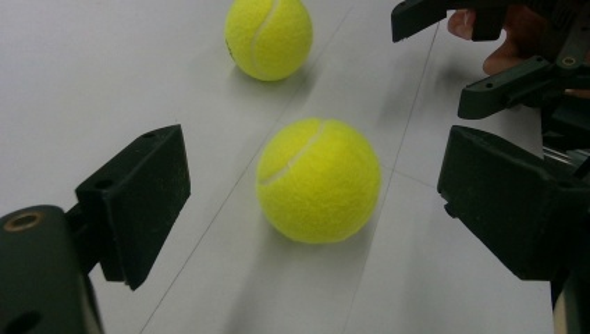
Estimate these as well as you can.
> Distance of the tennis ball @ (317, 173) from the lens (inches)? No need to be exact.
5 inches.
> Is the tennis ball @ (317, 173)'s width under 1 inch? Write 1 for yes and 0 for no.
0
